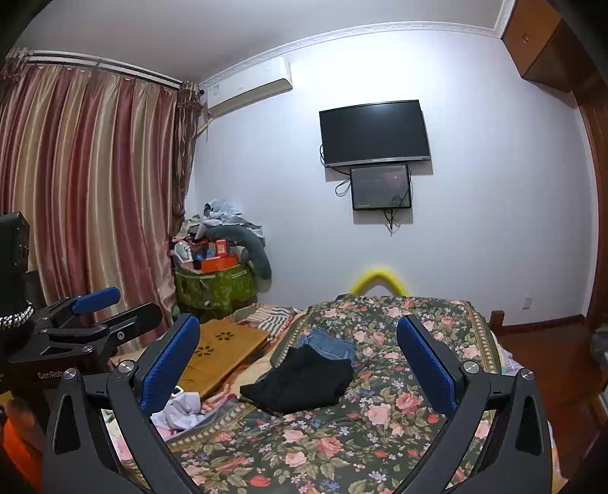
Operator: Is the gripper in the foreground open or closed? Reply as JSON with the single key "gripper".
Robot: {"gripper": "open"}
Operator: how much farther is the spot seen at (329, 343) compared to the black pants seen at (304, 380)
I need it in mm. No need to be exact.
Robot: about 183 mm
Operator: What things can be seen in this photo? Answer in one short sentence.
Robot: The photo shows a bed with a floral cover, some clothes, striped curtains, an air conditioner, a wall-mounted screen, a pile of items on a green container and a gripper.
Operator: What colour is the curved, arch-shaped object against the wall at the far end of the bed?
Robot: It is yellow.
